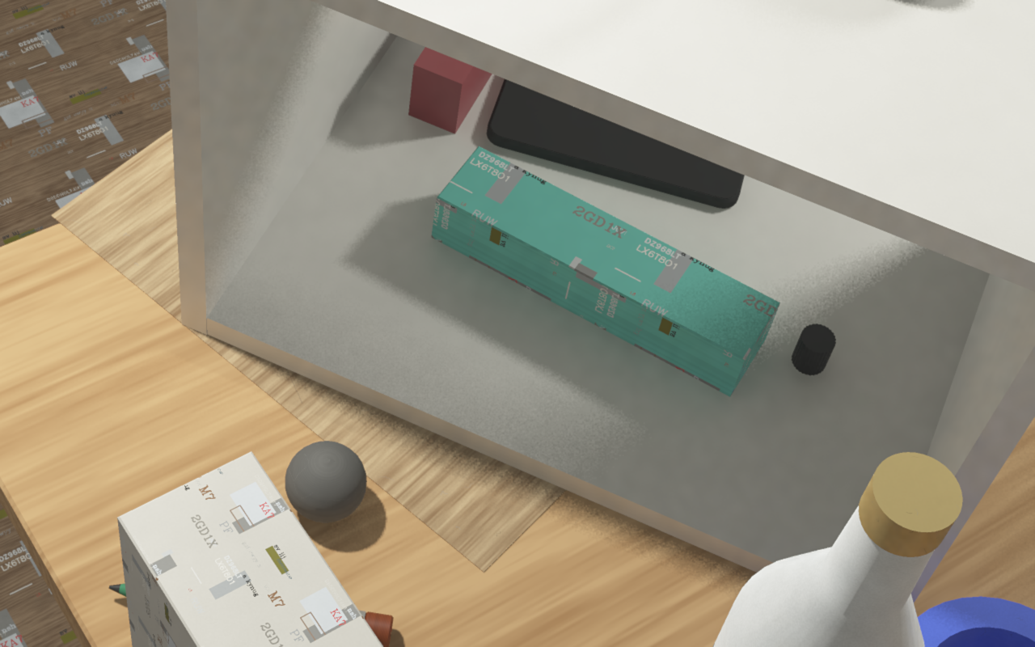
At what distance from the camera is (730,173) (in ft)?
3.42

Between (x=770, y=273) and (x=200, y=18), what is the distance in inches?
14.75

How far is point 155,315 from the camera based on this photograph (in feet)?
3.17

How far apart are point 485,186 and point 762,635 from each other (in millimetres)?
373

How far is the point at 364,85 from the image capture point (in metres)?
1.06

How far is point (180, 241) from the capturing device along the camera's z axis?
2.976ft

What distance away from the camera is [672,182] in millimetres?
1032

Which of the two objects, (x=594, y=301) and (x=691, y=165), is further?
(x=691, y=165)

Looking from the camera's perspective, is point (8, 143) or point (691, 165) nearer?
point (691, 165)

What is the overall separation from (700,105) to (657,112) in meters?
0.02

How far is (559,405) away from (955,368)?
219mm

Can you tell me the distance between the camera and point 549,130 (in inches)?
41.06

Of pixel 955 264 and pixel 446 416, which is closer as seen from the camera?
pixel 446 416

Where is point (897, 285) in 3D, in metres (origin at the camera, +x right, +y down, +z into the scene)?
(0.210, -0.021, 1.019)

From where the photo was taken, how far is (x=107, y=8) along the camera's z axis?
91.40 inches

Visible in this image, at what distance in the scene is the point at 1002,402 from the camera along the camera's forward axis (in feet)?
2.46

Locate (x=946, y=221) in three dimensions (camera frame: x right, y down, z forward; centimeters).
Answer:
(16.1, -3.8, 69.2)
